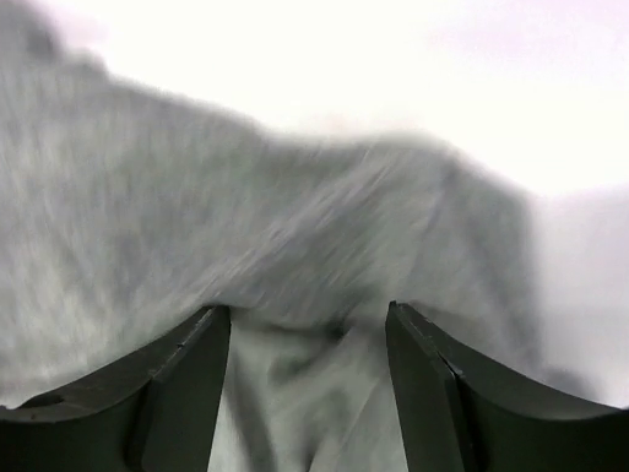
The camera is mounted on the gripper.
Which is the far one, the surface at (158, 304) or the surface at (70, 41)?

The surface at (70, 41)

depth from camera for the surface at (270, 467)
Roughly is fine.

16 cm

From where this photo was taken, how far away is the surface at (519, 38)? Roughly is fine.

16 cm

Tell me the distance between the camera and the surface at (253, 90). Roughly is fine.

17 cm

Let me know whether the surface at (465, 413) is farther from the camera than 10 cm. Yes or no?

No

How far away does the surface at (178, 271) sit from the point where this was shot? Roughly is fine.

14 cm

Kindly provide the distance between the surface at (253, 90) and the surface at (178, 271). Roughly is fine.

7 cm

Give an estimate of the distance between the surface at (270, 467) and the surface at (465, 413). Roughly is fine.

11 cm

